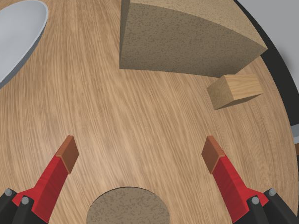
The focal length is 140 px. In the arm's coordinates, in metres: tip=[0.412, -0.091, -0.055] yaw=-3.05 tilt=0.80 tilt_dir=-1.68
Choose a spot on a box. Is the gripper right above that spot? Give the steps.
Box: at (185, 31)
Spot straight below the gripper: (132, 149)
Error right in the picture ≈ 0.034 m
Error up in the picture ≈ 0.094 m
Picture right, in the arm's axes = (cos(yaw), sin(yaw)) = (cos(-3.05), sin(-3.05)) = (-0.996, -0.091)
Picture up, in the arm's axes = (-sin(yaw), cos(yaw)) = (0.091, -0.996)
Move = error right × picture right + error up × picture up = 0.034 × (-0.996, -0.091) + 0.094 × (0.091, -0.996) = (-0.025, -0.097) m
Goal = tip + move = (0.412, -0.091) + (-0.025, -0.097) = (0.387, -0.188) m
Length of the move = √((-0.025)² + (-0.097)²) = 0.100 m
Lined up (within 0.02 m)? 0.100 ≥ 0.02, so no
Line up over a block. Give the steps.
Block: at (233, 90)
Spot straight below the gripper: (132, 149)
Error right in the picture ≈ 0.113 m
Error up in the picture ≈ 0.060 m
Picture right, in the arm's axes = (cos(yaw), sin(yaw)) = (cos(-3.05), sin(-3.05)) = (-0.996, -0.091)
Picture up, in the arm's axes = (-sin(yaw), cos(yaw)) = (0.091, -0.996)
Move = error right × picture right + error up × picture up = 0.113 × (-0.996, -0.091) + 0.060 × (0.091, -0.996) = (-0.107, -0.070) m
Goal = tip + move = (0.412, -0.091) + (-0.107, -0.070) = (0.305, -0.161) m
Length of the move = √((-0.107)² + (-0.070)²) = 0.128 m
Lined up before the move (within 0.02 m)? 0.128 ≥ 0.02, so no
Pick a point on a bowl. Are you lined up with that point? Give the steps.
Bowl: at (10, 42)
Spot straight below the gripper: (132, 149)
Error right in the picture ≈ -0.203 m
Error up in the picture ≈ 0.137 m
Picture right, in the arm's axes = (cos(yaw), sin(yaw)) = (cos(-3.05), sin(-3.05)) = (-0.996, -0.091)
Picture up, in the arm's axes = (-sin(yaw), cos(yaw)) = (0.091, -0.996)
Move = error right × picture right + error up × picture up = -0.203 × (-0.996, -0.091) + 0.137 × (0.091, -0.996) = (0.215, -0.118) m
Goal = tip + move = (0.412, -0.091) + (0.215, -0.118) = (0.627, -0.209) m
Length of the move = √(0.215² + (-0.118)²) = 0.245 m
Lined up (within 0.02 m)? 0.245 ≥ 0.02, so no
